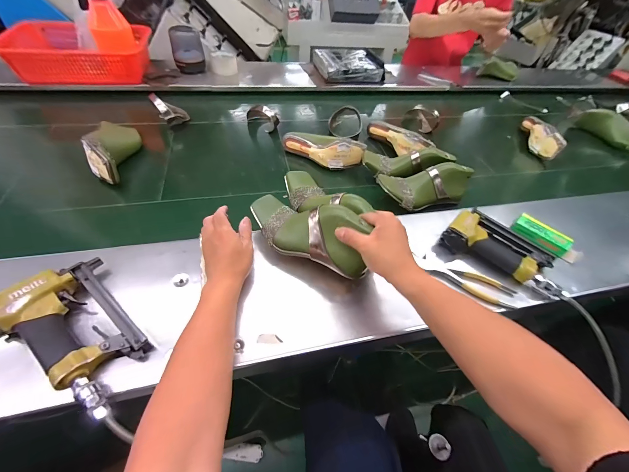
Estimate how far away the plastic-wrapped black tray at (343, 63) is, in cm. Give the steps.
Edge pixels: (313, 64), (384, 66)
Physical span ~ 30.1 cm
Span in the image = sqrt((384 - 313)**2 + (66 - 64)**2) = 71 px
Focal length ~ 270 px
Depth = focal length * physical span / span in the image = 270 * 30.1 / 71 = 114.5 cm
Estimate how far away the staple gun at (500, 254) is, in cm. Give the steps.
Edge pixels: (457, 214), (561, 298)
Physical span ~ 27.6 cm
Span in the image = sqrt((561 - 457)**2 + (298 - 214)**2) = 134 px
Depth = focal length * physical span / span in the image = 270 * 27.6 / 134 = 55.6 cm
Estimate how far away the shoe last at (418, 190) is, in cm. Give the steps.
Edge pixels: (381, 187), (473, 171)
Physical span ~ 23.0 cm
Span in the image = sqrt((473 - 381)**2 + (187 - 171)**2) = 93 px
Depth = focal length * physical span / span in the image = 270 * 23.0 / 93 = 66.8 cm
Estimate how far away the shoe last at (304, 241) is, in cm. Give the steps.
Edge pixels: (252, 214), (360, 255)
Physical span ~ 20.0 cm
Span in the image = sqrt((360 - 252)**2 + (255 - 214)**2) = 116 px
Depth = focal length * physical span / span in the image = 270 * 20.0 / 116 = 46.6 cm
